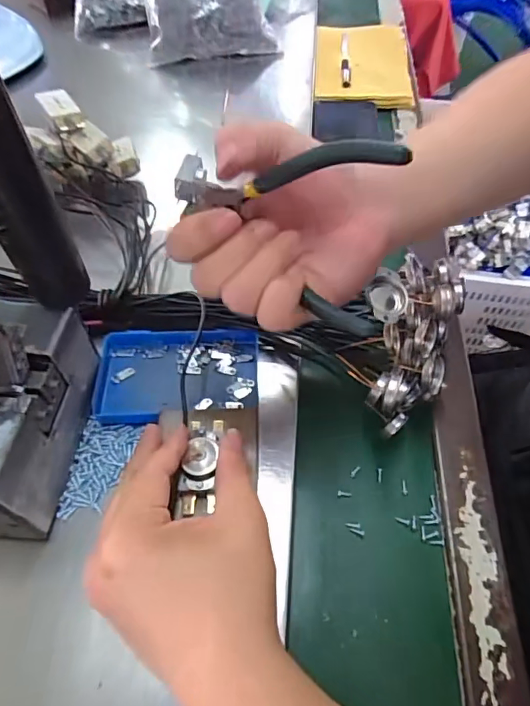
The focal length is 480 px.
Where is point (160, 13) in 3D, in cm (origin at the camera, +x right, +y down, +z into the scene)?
(-13.0, -43.1, 62.0)

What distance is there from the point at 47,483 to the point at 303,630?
17.4cm

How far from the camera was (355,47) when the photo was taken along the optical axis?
27.38 inches

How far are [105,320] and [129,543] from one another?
8.11 inches

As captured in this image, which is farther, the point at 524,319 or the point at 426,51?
the point at 426,51

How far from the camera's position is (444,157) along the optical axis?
11.37 inches

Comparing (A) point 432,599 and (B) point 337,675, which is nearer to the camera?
(B) point 337,675

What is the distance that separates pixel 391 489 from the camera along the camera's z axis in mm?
330

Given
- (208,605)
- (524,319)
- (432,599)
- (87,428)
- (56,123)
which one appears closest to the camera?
(208,605)

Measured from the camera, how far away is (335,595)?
0.292 metres

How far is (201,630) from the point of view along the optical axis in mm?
212

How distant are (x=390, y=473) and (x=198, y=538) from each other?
0.529 feet

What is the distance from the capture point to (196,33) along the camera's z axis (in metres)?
0.618

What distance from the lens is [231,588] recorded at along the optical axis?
223mm

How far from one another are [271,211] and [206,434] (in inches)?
5.43

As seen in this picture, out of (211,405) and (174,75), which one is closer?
(211,405)

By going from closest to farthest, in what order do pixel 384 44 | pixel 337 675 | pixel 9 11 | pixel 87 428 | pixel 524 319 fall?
1. pixel 337 675
2. pixel 87 428
3. pixel 9 11
4. pixel 384 44
5. pixel 524 319

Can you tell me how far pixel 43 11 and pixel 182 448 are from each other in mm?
754

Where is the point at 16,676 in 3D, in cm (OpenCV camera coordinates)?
(-14.3, 18.9, 28.5)

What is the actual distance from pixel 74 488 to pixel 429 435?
24.8cm

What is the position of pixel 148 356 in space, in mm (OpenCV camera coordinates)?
(-87, 3, 371)

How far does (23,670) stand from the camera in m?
0.288

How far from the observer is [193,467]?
0.278 metres
